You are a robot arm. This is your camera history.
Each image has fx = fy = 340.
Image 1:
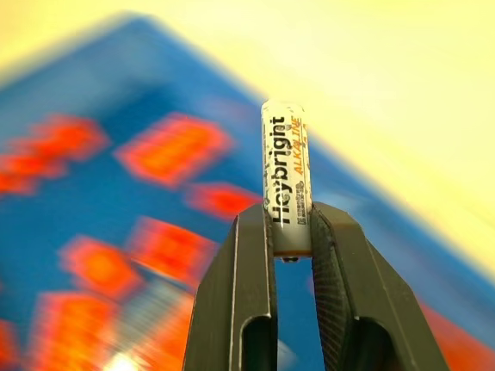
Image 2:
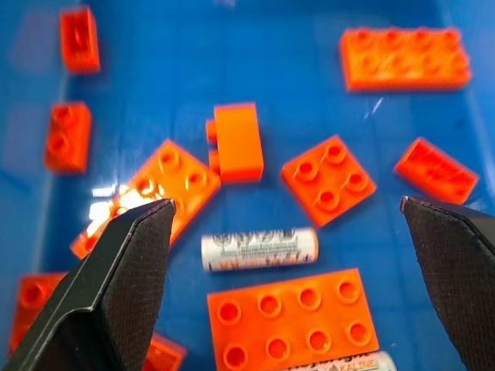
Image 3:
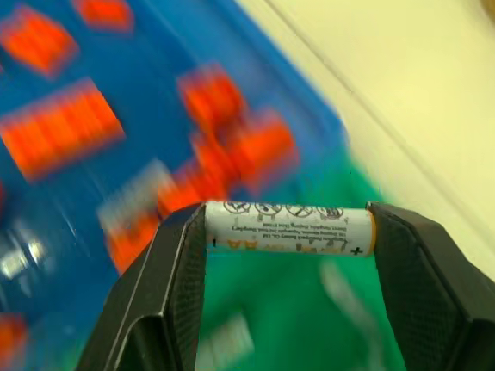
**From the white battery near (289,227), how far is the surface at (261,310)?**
~10.6 centimeters

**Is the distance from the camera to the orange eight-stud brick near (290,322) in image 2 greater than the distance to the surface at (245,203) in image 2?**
Nope.

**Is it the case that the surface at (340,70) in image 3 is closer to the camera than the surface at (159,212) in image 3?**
Nope.

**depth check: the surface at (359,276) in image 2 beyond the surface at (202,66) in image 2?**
Nope.

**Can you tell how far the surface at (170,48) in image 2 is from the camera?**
Around 18.2 centimeters.

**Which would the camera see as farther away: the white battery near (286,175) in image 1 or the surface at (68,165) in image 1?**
The surface at (68,165) in image 1 is further.

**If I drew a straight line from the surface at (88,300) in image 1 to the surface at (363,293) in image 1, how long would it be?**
roughly 16.6 centimeters

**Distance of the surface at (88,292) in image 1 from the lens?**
About 18.2 centimeters from the camera.

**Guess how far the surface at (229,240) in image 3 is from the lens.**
Approximately 9.6 centimeters.

